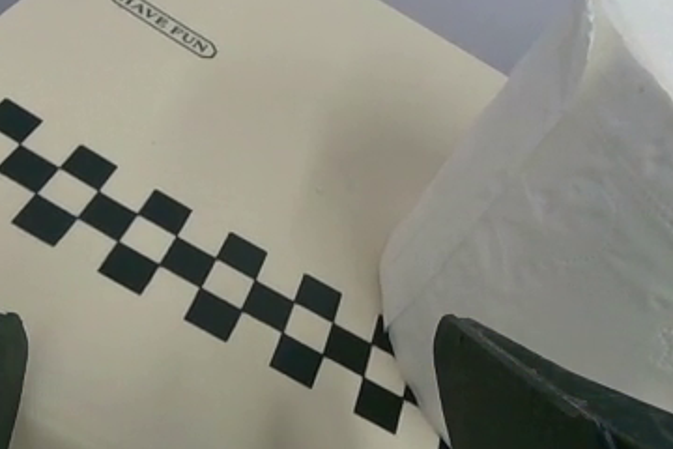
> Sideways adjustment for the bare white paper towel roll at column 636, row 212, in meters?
0.077m to the right, approximately.
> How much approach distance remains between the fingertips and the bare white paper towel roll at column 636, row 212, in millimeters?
About 10mm, forward only.
